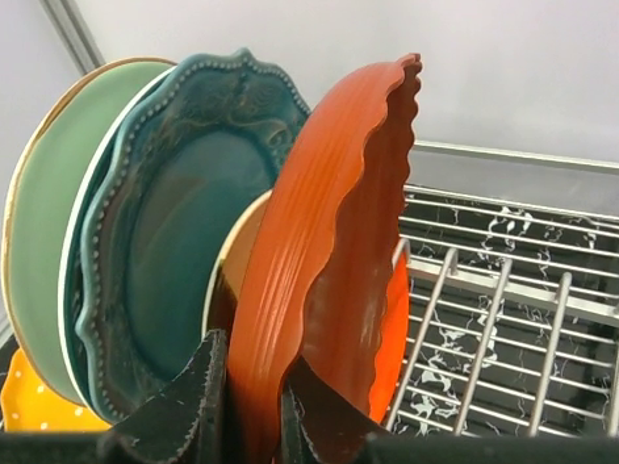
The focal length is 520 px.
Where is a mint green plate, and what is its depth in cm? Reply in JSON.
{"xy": [57, 155], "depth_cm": 21.0}
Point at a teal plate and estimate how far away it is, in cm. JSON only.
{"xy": [203, 145], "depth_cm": 24.1}
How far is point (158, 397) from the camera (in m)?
0.10
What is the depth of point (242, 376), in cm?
10.6
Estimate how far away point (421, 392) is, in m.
0.48
